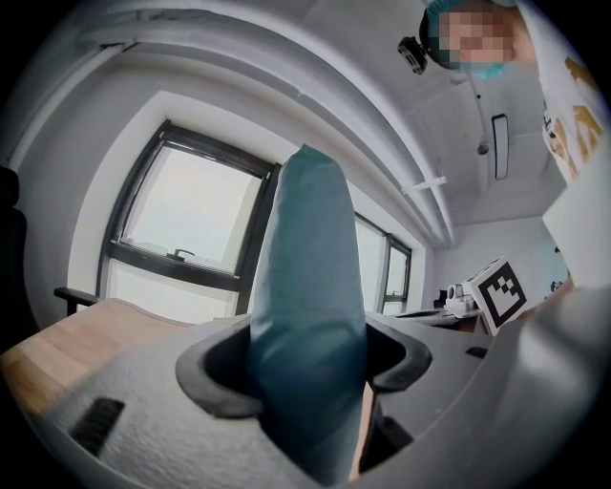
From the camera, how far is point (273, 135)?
It's roughly 0.754 metres from the lens.
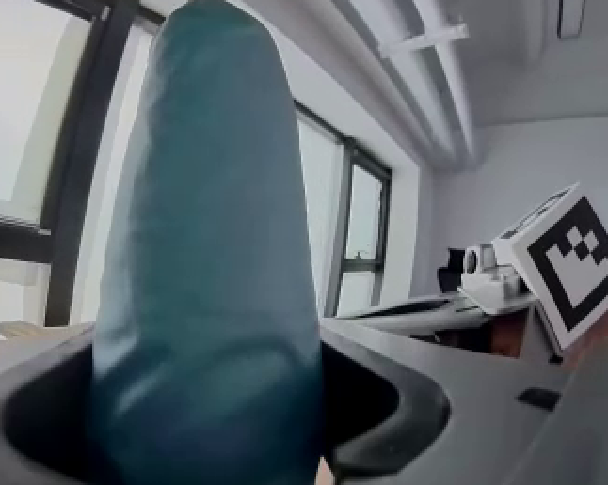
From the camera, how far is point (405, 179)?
It's roughly 2.815 metres from the lens.
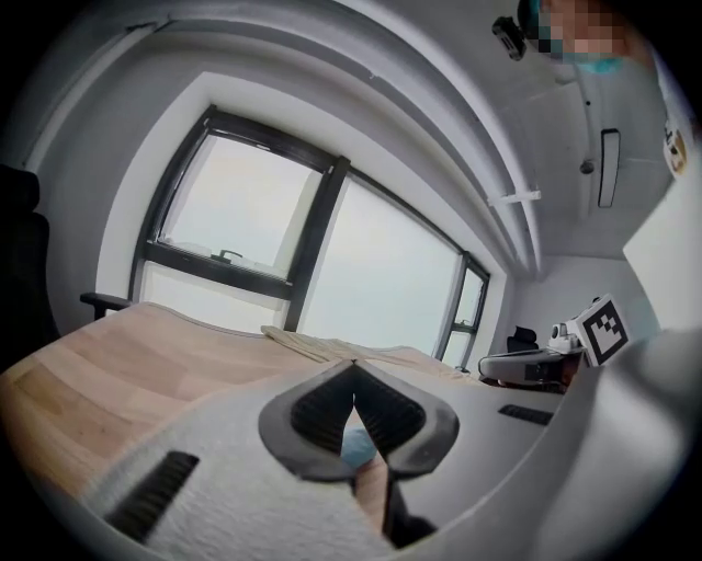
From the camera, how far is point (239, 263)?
It's roughly 0.830 metres from the lens.
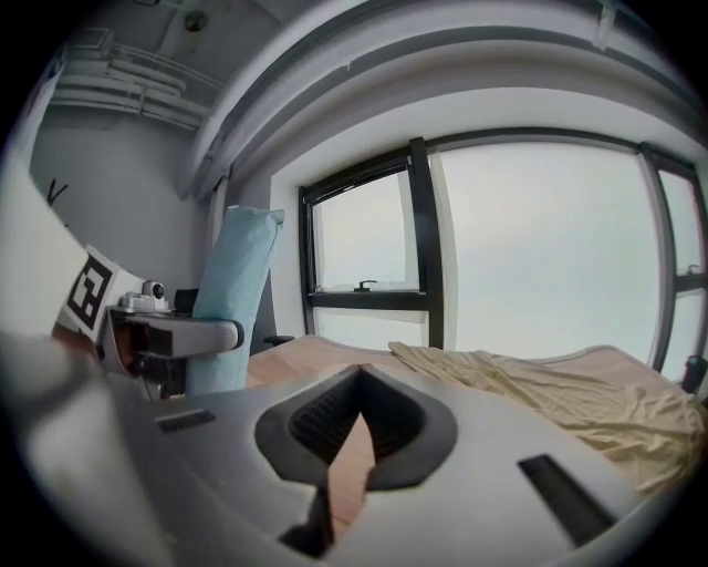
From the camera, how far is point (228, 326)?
It's roughly 0.111 metres from the lens.
